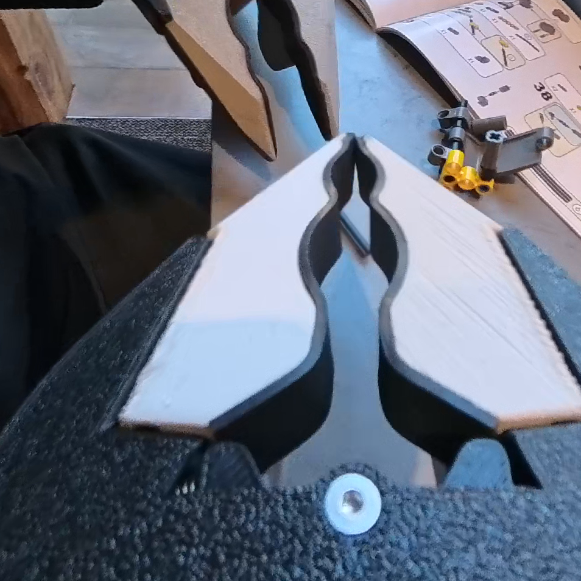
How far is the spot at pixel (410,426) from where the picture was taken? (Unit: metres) 0.078m
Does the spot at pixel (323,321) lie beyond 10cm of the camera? no
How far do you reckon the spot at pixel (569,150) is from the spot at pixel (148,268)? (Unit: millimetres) 251mm
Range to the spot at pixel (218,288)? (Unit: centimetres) 8.8cm
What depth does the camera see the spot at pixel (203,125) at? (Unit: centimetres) 110.7cm
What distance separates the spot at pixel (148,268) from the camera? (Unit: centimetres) 31.3cm
